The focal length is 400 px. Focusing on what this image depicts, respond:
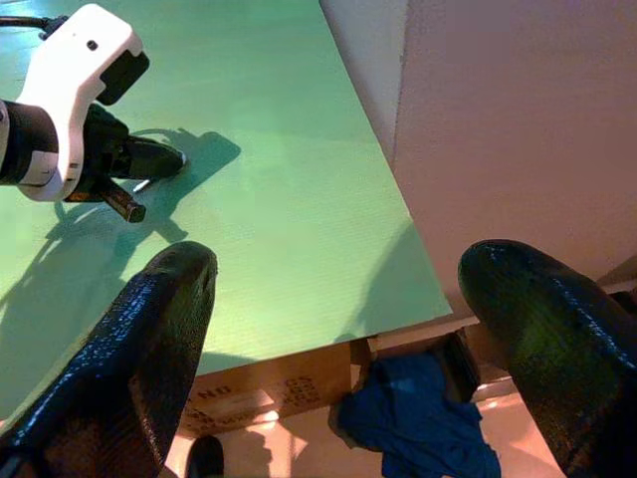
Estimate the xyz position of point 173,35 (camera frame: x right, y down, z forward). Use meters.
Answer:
(-0.165, -0.224, 0.450)

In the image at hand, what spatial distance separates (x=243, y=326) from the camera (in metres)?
0.260

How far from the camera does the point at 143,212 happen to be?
10.79 inches

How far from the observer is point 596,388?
0.061 meters

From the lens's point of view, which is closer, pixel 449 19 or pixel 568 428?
pixel 568 428

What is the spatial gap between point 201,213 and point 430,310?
0.605 ft

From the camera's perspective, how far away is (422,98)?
0.294m

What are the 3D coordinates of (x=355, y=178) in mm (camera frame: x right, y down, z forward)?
(29, -44, 318)

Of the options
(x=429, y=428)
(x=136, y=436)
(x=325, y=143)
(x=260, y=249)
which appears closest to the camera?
(x=136, y=436)

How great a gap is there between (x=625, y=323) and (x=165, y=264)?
81 mm

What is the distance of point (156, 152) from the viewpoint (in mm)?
298

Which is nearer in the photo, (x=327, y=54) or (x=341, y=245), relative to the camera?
(x=341, y=245)

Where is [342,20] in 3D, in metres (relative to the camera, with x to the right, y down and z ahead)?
(0.024, -0.220, 0.412)

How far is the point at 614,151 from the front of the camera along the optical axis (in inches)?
15.92

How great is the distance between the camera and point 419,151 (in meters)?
0.342

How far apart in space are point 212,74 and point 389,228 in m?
0.254

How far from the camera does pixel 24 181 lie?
21.7cm

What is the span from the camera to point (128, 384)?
0.056 meters

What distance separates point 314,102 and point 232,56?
0.119 meters

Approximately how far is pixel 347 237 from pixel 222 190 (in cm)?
11.1

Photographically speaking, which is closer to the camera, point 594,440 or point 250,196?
point 594,440

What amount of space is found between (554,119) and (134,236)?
36.0 centimetres

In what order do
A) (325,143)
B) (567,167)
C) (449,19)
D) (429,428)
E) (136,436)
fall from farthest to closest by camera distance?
(429,428), (567,167), (325,143), (449,19), (136,436)
